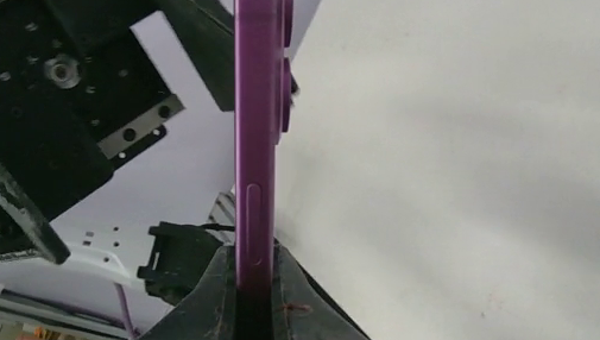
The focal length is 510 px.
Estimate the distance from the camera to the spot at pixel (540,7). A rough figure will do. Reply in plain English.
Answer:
Seen from the camera, the spot at pixel (540,7) lies at a depth of 41 cm.
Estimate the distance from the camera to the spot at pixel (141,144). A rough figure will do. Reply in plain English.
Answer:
Seen from the camera, the spot at pixel (141,144) lies at a depth of 24 cm.
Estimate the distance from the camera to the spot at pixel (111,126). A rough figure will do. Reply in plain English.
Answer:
Seen from the camera, the spot at pixel (111,126) lies at a depth of 23 cm.
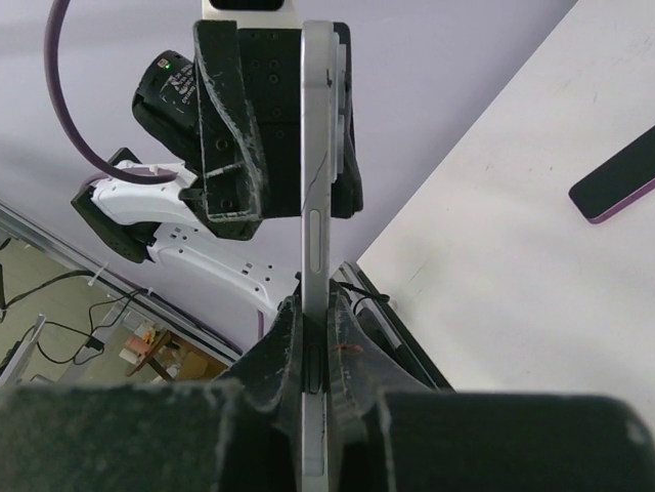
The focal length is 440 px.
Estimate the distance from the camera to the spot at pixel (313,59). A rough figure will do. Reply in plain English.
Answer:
Seen from the camera, the spot at pixel (313,59) lies at a depth of 11 cm.
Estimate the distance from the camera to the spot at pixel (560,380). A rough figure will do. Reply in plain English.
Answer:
Seen from the camera, the spot at pixel (560,380) lies at a depth of 36 cm.
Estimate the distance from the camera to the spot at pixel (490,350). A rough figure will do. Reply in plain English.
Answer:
Seen from the camera, the spot at pixel (490,350) lies at a depth of 45 cm.
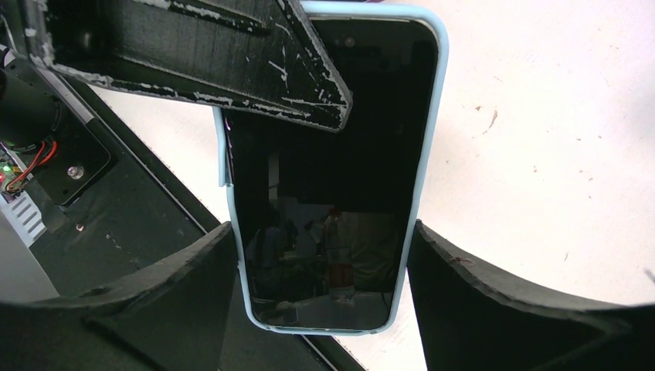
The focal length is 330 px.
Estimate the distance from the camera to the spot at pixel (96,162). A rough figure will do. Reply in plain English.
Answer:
Seen from the camera, the spot at pixel (96,162) lies at a depth of 33 cm.
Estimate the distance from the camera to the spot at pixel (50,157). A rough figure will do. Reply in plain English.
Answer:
Seen from the camera, the spot at pixel (50,157) lies at a depth of 33 cm.
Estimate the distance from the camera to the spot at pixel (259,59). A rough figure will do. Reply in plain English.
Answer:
Seen from the camera, the spot at pixel (259,59) lies at a depth of 9 cm.
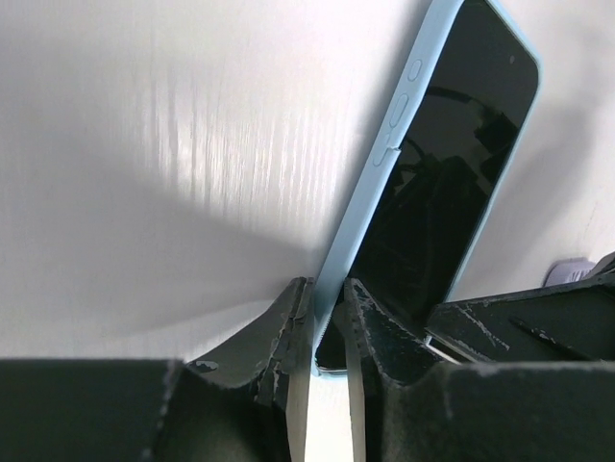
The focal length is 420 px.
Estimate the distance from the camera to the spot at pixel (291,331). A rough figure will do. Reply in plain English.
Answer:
Seen from the camera, the spot at pixel (291,331) lies at a depth of 9 cm.
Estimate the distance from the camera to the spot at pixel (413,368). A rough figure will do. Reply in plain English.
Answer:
Seen from the camera, the spot at pixel (413,368) lies at a depth of 7 cm.
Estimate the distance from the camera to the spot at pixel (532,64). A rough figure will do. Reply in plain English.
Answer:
Seen from the camera, the spot at pixel (532,64) lies at a depth of 18 cm.
